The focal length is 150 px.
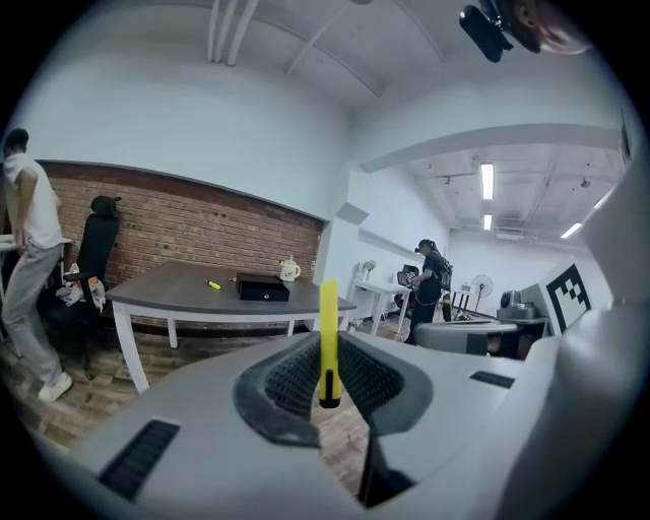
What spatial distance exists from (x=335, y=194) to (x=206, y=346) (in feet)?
6.591

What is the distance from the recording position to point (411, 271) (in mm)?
2550

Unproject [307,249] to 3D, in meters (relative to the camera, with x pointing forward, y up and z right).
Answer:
(1.710, 0.109, -0.213)

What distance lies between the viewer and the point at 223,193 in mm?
1146

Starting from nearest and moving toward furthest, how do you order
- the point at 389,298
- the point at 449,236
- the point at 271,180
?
the point at 271,180, the point at 389,298, the point at 449,236

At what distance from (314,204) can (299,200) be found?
17.9cm

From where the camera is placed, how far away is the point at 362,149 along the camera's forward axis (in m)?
1.564

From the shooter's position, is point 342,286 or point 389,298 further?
point 389,298

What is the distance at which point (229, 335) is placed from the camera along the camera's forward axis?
1.290 metres

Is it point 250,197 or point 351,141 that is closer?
point 250,197

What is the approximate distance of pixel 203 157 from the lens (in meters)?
0.897

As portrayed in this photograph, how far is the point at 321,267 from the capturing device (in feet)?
5.576

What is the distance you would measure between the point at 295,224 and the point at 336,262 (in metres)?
0.620

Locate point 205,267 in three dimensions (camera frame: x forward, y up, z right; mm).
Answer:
(970, -64, -896)

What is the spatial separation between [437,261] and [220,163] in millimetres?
2495

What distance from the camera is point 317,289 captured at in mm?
1122

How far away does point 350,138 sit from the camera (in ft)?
5.645

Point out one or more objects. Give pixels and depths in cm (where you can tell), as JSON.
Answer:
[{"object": "slim yellow utility knife", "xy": [328, 325], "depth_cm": 11.0}, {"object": "grey table", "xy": [168, 291]}, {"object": "black rectangular box", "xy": [263, 288]}]
